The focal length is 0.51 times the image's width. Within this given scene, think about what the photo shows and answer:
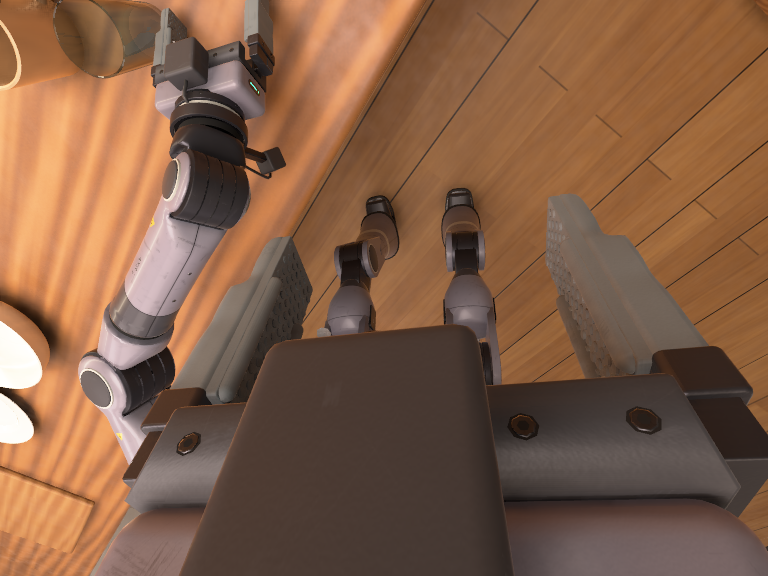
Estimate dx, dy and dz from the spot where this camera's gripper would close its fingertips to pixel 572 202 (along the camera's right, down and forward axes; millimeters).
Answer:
(49, -12, -25)

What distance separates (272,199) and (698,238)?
1.567 meters

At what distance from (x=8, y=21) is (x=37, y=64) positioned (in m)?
0.041

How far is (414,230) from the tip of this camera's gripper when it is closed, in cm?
142.7

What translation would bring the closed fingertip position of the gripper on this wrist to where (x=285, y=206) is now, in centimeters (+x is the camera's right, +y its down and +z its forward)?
(-15.3, -10.0, 41.3)

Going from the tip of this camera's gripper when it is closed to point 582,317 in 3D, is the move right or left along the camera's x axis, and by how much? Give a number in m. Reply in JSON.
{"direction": "right", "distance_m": 0.044}

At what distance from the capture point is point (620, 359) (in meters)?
0.085

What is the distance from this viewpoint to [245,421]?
0.050 m

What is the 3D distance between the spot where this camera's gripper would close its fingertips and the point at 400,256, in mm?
1487

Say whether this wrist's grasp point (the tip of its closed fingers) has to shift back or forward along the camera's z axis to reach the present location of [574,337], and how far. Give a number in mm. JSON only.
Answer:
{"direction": "back", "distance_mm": 38}

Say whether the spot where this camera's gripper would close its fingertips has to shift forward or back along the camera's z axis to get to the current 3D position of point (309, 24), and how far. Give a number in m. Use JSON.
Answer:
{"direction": "forward", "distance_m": 0.283}

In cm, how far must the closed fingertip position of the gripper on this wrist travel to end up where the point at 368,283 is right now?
97.7

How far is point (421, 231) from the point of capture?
1.563 m

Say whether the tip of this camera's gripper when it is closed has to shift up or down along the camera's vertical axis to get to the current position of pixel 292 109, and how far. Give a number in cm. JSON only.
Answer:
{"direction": "up", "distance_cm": 20.3}

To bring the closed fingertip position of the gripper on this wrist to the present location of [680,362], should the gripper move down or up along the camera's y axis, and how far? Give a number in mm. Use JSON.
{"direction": "down", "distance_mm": 30}

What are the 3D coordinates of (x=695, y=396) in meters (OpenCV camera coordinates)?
(0.056, 0.020, 0.073)

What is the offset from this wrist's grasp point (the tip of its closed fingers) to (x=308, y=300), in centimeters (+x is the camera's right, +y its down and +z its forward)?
(-4.4, 2.1, 0.8)

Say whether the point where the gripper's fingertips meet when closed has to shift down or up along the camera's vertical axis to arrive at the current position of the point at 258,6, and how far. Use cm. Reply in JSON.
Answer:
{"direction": "up", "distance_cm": 26.1}

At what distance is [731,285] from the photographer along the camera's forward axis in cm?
154.2

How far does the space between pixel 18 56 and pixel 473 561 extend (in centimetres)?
58.3
